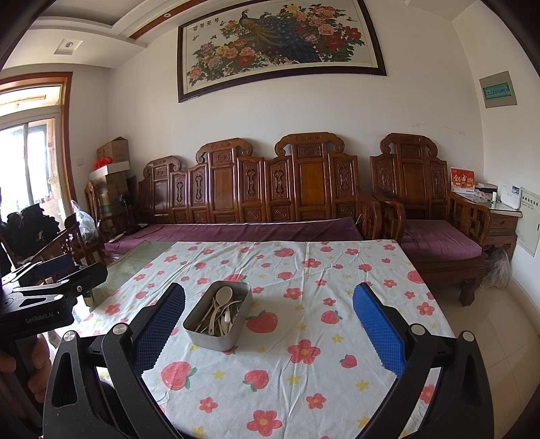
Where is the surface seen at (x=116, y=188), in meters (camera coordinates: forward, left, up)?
(1.698, 1.574, 0.405)

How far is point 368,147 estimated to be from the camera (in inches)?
53.52

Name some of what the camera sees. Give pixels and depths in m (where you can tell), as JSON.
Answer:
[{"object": "flowered tablecloth", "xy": [320, 338], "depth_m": 0.414}, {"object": "grey metal tin", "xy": [216, 338], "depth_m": 0.382}, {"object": "beige rice spoon", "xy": [223, 297], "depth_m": 0.560}, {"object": "side table", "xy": [503, 220]}]

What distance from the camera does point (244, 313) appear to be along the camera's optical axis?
1.628 feet

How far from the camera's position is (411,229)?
3.541 ft

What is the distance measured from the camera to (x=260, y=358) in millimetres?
379

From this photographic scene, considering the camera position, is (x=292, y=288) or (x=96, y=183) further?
(x=96, y=183)

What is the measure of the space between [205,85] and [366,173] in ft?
5.061

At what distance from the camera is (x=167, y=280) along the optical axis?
2.296 ft

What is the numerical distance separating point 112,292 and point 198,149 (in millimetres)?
1432

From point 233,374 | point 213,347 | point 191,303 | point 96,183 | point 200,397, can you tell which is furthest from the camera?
point 96,183

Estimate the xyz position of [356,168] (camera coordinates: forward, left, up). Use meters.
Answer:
(1.376, -0.635, 0.430)

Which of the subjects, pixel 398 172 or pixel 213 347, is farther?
pixel 398 172

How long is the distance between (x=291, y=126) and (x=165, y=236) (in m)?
1.292

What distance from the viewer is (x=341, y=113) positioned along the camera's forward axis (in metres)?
1.328

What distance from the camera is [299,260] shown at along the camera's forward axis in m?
0.763

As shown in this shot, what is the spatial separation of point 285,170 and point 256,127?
16.82 inches

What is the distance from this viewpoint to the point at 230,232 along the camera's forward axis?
1441 millimetres
